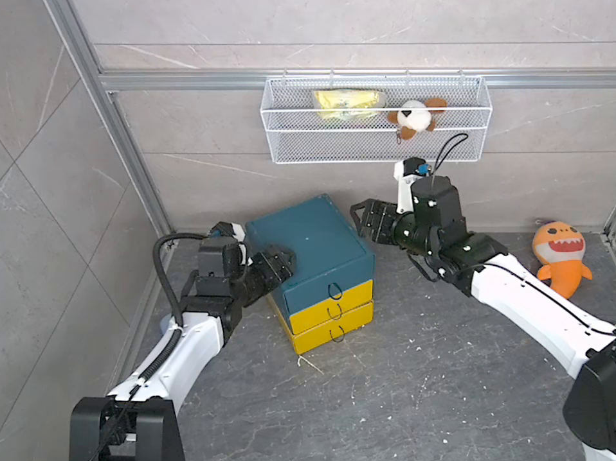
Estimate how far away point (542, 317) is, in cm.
56.2
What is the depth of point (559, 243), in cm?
109.2
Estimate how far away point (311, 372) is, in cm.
97.8
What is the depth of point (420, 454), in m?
0.87
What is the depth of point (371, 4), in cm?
84.0
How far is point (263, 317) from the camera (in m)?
1.07
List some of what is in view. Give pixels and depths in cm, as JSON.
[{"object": "brown white plush dog", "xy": [413, 117], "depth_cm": 87.3}, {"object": "yellow item in basket", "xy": [331, 104], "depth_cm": 85.5}]
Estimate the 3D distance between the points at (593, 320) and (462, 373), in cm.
46.2
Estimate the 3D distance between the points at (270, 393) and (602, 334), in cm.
64.8
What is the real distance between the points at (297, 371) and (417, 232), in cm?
43.7
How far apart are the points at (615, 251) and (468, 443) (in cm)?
71.7
